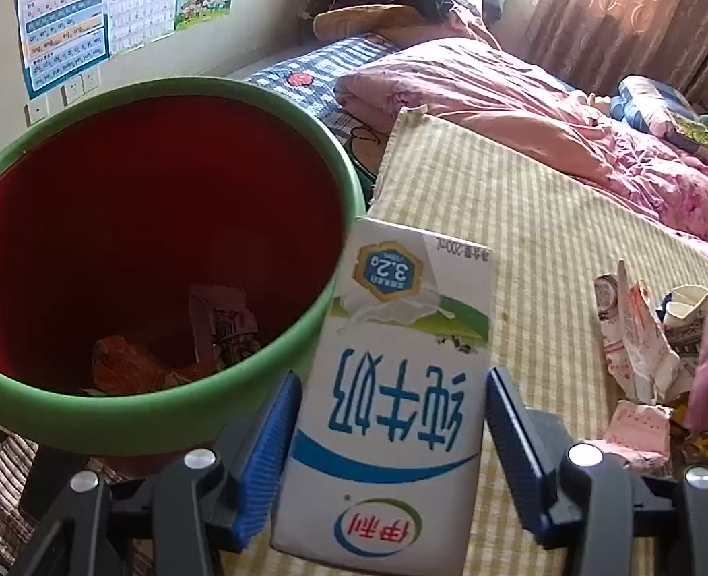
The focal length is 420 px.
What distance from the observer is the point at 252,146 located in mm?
256

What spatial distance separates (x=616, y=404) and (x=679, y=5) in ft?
9.07

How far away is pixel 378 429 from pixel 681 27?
9.481ft

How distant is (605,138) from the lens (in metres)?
1.09

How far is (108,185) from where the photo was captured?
0.822 ft

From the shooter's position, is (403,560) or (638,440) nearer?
(403,560)

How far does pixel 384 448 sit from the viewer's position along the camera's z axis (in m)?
0.10

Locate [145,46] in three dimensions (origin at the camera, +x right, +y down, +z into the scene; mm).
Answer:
(-888, -972, 1347)

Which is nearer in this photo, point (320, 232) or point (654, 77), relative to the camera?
point (320, 232)

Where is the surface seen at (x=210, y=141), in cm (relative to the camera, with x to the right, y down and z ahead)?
(-9.9, -9.8, 25.8)

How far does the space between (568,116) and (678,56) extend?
1755 mm

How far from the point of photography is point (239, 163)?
26.6 cm

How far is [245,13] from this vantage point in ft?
5.86

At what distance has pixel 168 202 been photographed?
0.917 feet

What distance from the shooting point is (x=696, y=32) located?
1475 millimetres

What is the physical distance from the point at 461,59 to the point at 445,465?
119.1cm

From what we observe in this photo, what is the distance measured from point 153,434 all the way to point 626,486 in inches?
4.97

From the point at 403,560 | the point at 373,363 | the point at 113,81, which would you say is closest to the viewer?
the point at 403,560

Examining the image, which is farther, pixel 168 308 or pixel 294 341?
pixel 168 308

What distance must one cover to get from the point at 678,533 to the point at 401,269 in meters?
0.10

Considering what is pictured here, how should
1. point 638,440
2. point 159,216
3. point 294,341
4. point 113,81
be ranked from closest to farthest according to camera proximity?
point 294,341
point 638,440
point 159,216
point 113,81

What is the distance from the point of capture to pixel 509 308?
241 mm

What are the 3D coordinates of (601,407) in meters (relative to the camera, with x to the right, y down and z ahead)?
(0.145, 0.073, 0.207)
